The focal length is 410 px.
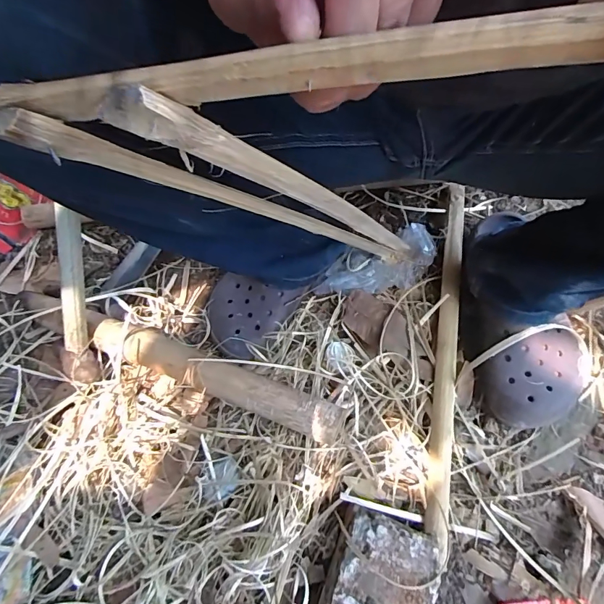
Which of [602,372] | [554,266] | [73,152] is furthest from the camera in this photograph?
[602,372]

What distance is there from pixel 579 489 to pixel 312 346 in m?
0.335

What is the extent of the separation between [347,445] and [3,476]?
0.393 metres

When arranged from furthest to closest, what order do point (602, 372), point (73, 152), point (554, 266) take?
point (602, 372) > point (554, 266) > point (73, 152)

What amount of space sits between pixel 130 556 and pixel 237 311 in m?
0.290

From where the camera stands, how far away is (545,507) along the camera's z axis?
0.440m

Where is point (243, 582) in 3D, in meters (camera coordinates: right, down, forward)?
(-0.055, 0.267, 0.389)

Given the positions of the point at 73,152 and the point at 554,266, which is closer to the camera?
the point at 73,152

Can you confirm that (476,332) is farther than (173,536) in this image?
Yes

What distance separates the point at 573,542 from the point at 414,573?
183mm

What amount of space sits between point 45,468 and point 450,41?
1.777 feet

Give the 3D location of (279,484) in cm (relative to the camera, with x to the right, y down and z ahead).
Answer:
(-2.3, 18.7, 41.9)

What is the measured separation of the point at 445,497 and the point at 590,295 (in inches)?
10.02

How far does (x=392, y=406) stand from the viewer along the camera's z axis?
0.507 meters

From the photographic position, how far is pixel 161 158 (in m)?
0.199

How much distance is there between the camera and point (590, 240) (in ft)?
1.162

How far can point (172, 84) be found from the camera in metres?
0.134

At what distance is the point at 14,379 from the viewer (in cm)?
54.9

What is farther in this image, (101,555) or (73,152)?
(101,555)

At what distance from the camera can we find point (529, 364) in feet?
1.531

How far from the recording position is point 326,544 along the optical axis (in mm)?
426

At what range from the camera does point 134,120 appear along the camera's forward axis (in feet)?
0.461

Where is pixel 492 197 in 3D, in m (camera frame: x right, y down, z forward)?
(0.297, -0.162, 0.633)
